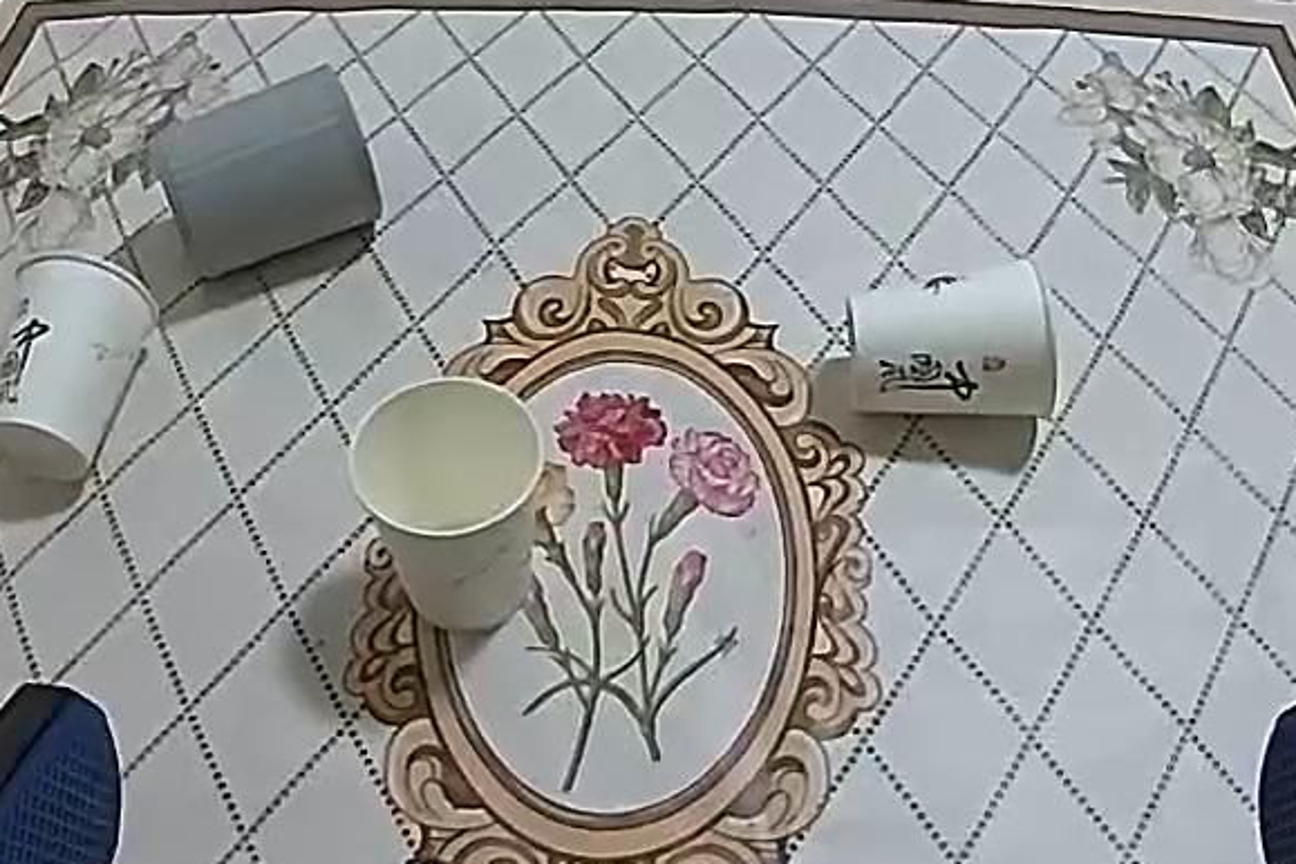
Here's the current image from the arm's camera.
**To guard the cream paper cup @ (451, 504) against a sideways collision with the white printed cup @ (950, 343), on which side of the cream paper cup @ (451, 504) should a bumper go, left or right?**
Right.

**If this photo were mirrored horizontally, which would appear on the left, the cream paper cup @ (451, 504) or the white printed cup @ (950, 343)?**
The white printed cup.

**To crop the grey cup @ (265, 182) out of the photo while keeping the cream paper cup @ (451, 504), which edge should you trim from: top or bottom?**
Top.

